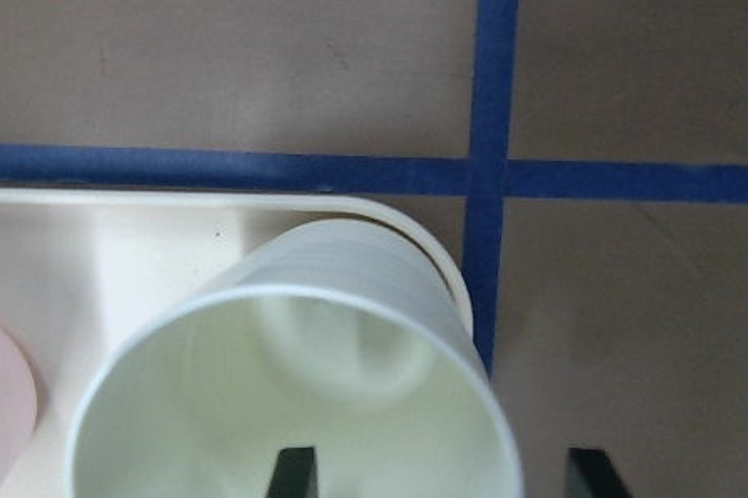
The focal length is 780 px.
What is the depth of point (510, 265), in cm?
20.6
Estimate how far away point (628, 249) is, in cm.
20.3
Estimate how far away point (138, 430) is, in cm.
15.0
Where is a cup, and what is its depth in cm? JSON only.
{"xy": [329, 342], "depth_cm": 21.1}
